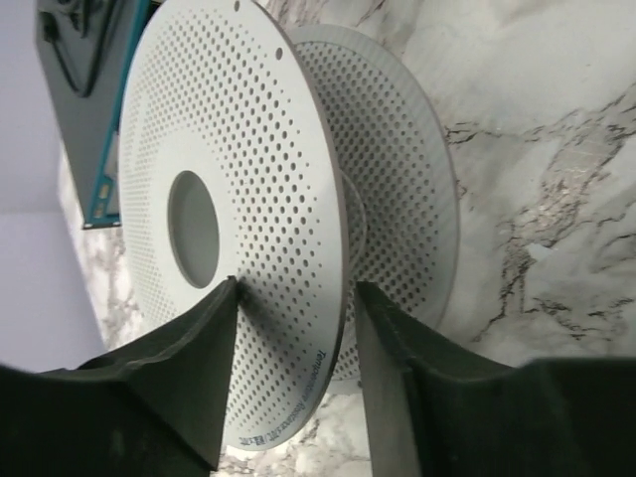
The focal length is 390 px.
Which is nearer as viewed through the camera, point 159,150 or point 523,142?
point 523,142

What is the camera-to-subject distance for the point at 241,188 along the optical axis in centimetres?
13.9

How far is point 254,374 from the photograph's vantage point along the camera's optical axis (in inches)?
5.85

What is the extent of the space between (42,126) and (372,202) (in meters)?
0.720

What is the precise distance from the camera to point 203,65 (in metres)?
0.147

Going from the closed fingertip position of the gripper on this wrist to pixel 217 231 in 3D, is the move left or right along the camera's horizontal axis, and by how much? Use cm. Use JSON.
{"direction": "left", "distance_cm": 3.8}

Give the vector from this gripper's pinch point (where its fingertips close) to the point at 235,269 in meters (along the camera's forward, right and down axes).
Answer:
(0.002, -0.027, -0.008)

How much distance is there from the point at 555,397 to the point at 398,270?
0.142m

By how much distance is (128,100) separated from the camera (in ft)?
0.698

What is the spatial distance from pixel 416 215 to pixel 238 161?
7.6 cm

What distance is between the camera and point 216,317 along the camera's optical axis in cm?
10.6

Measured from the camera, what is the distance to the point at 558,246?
127 mm

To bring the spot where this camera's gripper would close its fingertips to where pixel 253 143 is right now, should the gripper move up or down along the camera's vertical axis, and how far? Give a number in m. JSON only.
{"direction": "up", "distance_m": 0.052}

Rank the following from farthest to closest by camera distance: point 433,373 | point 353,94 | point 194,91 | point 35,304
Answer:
point 35,304
point 353,94
point 194,91
point 433,373

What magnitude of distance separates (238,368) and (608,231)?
13.8 centimetres

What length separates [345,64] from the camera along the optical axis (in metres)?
0.181

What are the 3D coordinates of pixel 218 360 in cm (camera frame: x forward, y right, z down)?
(10.4, -2.8, 3.1)

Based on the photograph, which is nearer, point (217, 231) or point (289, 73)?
point (289, 73)

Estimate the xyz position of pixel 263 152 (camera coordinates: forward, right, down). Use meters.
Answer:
(0.127, -0.019, -0.030)

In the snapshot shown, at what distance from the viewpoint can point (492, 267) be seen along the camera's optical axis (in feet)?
0.474

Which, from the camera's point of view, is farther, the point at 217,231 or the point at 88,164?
the point at 88,164

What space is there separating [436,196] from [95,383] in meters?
0.135

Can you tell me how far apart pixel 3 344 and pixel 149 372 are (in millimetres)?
730

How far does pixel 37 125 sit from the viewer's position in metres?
0.658

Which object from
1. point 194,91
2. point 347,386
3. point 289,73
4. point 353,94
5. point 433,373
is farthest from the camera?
point 347,386

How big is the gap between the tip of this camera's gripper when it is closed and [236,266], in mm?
28

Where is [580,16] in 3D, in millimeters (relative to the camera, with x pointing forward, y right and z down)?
(114, 77, -67)
